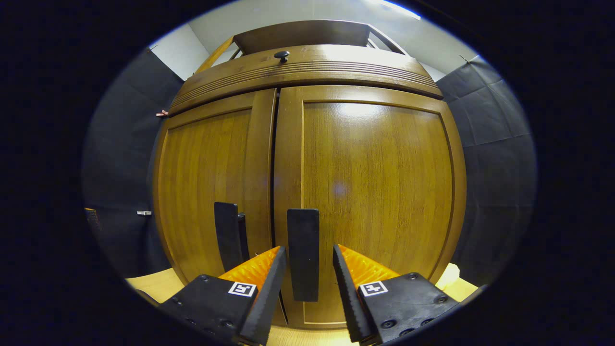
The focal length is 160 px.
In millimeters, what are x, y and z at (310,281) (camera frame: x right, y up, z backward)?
(2, -123, -126)

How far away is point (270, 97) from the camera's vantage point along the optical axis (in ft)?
0.609

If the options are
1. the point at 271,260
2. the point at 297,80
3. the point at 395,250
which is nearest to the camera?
the point at 271,260

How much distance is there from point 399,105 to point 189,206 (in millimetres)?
351

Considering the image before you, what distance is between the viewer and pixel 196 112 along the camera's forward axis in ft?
0.644

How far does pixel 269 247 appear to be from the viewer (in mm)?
170

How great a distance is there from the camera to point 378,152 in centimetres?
16.2

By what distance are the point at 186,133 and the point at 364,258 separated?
1.044 feet

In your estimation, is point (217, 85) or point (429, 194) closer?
point (429, 194)

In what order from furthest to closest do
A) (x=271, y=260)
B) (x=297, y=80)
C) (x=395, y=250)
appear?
(x=297, y=80) → (x=395, y=250) → (x=271, y=260)

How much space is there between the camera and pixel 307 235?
130 mm

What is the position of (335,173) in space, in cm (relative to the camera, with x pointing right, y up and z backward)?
(2.9, 0.4, -16.5)

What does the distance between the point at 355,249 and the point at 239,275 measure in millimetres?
129

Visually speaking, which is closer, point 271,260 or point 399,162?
point 271,260

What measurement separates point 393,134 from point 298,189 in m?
0.136

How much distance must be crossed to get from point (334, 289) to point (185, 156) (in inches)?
12.45

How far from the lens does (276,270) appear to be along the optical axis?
95 millimetres

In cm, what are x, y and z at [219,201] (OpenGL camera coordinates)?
(-11.9, -3.7, -17.9)

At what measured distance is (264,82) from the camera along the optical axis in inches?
7.42

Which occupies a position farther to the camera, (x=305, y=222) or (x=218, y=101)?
(x=218, y=101)

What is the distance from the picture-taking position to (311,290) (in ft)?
0.407

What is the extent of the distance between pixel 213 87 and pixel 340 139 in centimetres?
26.3

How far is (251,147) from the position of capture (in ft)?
0.594
